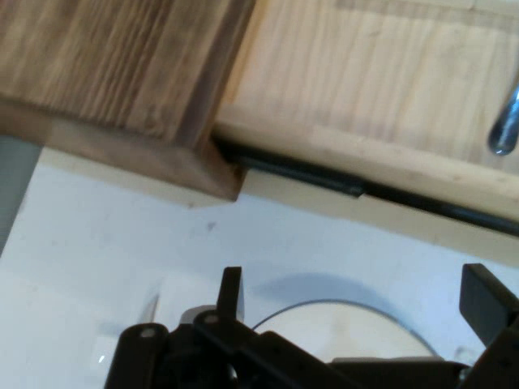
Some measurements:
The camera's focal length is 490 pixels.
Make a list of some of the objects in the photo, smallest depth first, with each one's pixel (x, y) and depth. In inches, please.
1. white round plate: [328, 331]; 14.6 in
2. wooden drawer cabinet: [404, 96]; 16.2 in

